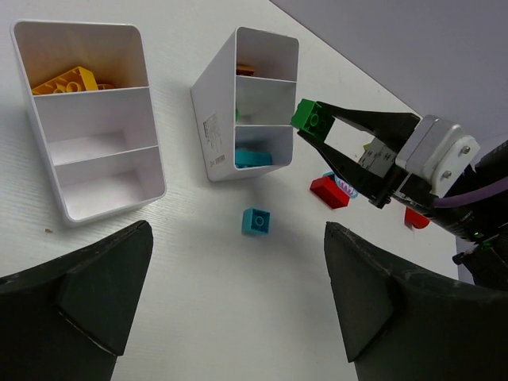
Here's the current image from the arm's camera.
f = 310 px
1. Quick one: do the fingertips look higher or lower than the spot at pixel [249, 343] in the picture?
higher
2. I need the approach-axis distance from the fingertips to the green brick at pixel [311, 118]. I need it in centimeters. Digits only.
19.4
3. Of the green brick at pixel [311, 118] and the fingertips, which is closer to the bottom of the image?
the fingertips
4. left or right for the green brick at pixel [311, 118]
right
